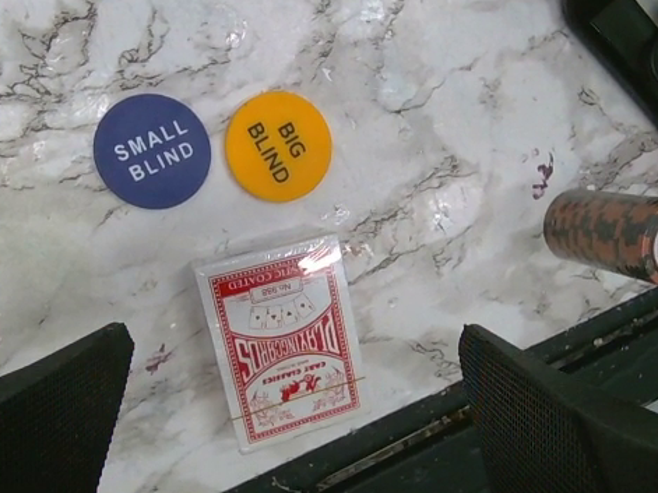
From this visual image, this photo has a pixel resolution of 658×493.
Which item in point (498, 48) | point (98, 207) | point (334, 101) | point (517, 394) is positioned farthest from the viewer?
point (498, 48)

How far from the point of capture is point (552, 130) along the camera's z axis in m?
0.296

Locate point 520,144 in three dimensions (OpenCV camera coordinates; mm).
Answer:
(100, -53, 291)

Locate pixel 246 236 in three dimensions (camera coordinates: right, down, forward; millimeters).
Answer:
(-38, -4, 251)

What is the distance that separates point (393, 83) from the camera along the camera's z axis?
0.867ft

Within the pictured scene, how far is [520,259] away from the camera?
0.987ft

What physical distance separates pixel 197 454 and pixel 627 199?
239 mm

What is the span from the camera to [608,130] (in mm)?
307

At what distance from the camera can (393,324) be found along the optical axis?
0.281 m

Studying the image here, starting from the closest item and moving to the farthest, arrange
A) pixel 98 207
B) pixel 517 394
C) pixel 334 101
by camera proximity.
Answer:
pixel 517 394, pixel 98 207, pixel 334 101

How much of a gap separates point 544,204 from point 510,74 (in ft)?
0.235

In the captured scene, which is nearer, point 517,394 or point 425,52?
point 517,394

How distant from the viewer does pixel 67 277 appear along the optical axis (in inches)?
9.03

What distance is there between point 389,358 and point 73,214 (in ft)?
0.543

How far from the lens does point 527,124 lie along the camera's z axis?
291mm

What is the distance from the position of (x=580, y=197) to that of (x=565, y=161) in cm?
2.4

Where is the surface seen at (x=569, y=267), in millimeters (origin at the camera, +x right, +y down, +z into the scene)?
(137, 12, 312)

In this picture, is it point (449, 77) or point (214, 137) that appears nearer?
point (214, 137)

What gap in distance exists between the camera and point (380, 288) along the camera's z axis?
0.276 metres

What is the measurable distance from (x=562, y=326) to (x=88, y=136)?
267 mm

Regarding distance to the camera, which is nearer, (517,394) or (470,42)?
(517,394)

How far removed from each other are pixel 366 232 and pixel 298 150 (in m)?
0.053

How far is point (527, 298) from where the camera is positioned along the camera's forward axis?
306 millimetres
